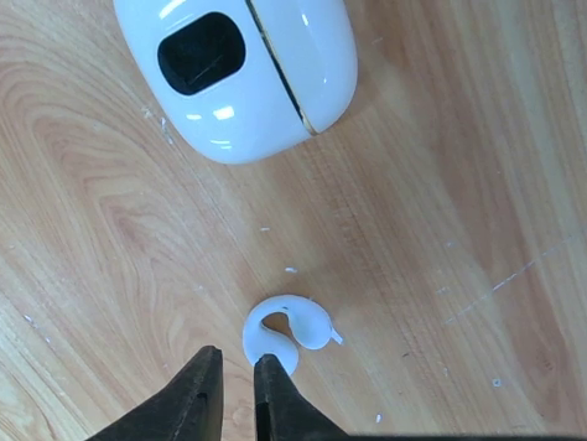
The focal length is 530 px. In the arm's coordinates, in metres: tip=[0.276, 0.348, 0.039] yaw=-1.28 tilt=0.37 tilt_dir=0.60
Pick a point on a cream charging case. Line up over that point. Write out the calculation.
Cream charging case: pixel (247, 62)
Going straight down, the gripper lands at: (247, 319)
Gap right in the picture ≈ 0.005 m
Gap up in the picture ≈ 0.077 m
Picture right, in the arm's axes = (cos(yaw), sin(yaw)) = (cos(-1.28), sin(-1.28)) = (0.287, -0.958)
Picture up, in the arm's axes = (-sin(yaw), cos(yaw)) = (0.958, 0.287)
Move = gap right · picture right + gap up · picture up = 0.005 · (0.287, -0.958) + 0.077 · (0.958, 0.287) = (0.075, 0.017) m
Target = tip + move = (0.276, 0.348) + (0.075, 0.017) = (0.351, 0.365) m
Length of the move = √(0.075² + 0.017²) = 0.077 m
Lined up already (within 0.02 m)? 0.077 ≥ 0.02, so no
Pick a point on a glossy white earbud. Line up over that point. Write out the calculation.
Glossy white earbud: pixel (312, 331)
Going straight down, the gripper lands at: (247, 319)
Gap right in the picture ≈ 0.020 m
Gap up in the picture ≈ -0.003 m
Picture right, in the arm's axes = (cos(yaw), sin(yaw)) = (cos(-1.28), sin(-1.28)) = (0.287, -0.958)
Picture up, in the arm's axes = (-sin(yaw), cos(yaw)) = (0.958, 0.287)
Move = gap right · picture right + gap up · picture up = 0.020 · (0.287, -0.958) + (-0.003) · (0.958, 0.287) = (0.003, -0.020) m
Target = tip + move = (0.276, 0.348) + (0.003, -0.020) = (0.279, 0.328) m
Length of the move = √(0.003² + (-0.020)²) = 0.02022 m
Lined up already (within 0.02 m)? 0.02022 ≥ 0.02, so no
